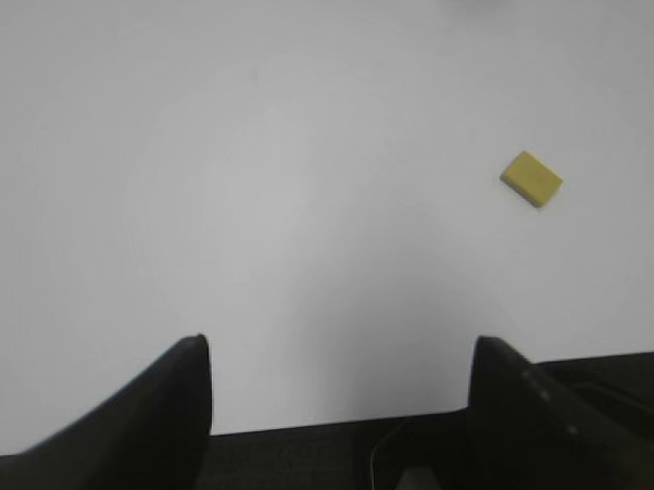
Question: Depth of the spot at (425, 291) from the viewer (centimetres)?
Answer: 33.5 cm

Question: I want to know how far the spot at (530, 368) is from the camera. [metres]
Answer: 0.101 m

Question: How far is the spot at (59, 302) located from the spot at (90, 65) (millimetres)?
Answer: 163 mm

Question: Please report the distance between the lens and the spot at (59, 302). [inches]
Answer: 13.3 in

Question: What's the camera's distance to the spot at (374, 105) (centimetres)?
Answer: 36.1 cm

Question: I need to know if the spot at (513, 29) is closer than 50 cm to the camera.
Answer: yes

